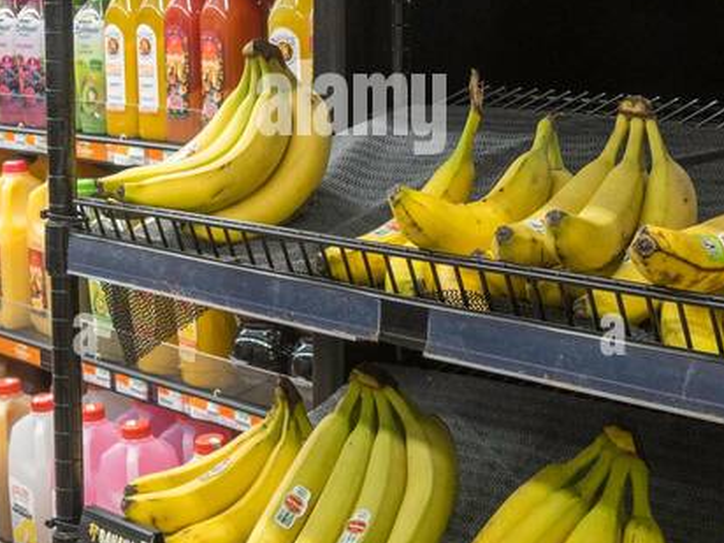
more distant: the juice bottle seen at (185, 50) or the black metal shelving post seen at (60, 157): The juice bottle
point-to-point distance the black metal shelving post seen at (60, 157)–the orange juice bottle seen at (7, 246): 93 centimetres
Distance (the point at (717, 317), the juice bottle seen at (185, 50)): 109 centimetres
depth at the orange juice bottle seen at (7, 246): 243 centimetres
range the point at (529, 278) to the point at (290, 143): 32 centimetres
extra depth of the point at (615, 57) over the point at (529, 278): 41 centimetres
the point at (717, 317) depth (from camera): 109 centimetres
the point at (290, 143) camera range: 144 centimetres
